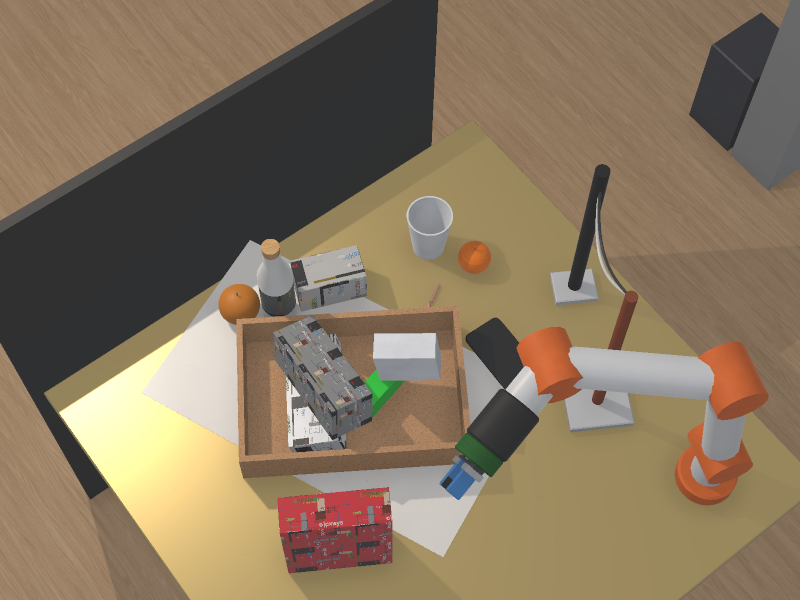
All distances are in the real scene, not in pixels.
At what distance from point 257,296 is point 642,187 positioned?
57.33 inches

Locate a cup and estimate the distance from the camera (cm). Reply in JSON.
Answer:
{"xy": [429, 222], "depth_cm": 247.8}

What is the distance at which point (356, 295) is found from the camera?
2.433 meters

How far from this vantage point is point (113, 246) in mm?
2407

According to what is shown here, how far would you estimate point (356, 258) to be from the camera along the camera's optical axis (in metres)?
2.397

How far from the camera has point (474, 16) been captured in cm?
378.1

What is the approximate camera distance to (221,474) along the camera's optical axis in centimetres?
228.8

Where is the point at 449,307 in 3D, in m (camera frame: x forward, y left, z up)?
(2.352, -0.085, -0.013)

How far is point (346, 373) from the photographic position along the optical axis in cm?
223.6

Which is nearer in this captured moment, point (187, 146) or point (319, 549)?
point (319, 549)

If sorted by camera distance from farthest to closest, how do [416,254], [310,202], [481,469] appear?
[310,202]
[416,254]
[481,469]

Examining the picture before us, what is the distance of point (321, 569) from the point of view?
2208 millimetres

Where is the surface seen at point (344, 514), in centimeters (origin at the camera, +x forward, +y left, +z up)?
(204.5, 8.3, -32.0)

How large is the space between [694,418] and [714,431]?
31.2cm

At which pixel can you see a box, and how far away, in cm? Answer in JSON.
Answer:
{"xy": [323, 377], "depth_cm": 222.9}

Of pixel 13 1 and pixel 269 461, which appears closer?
pixel 269 461

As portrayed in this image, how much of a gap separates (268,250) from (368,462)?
0.385m

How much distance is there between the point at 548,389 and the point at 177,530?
70.4 cm

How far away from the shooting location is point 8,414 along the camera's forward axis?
3217 mm
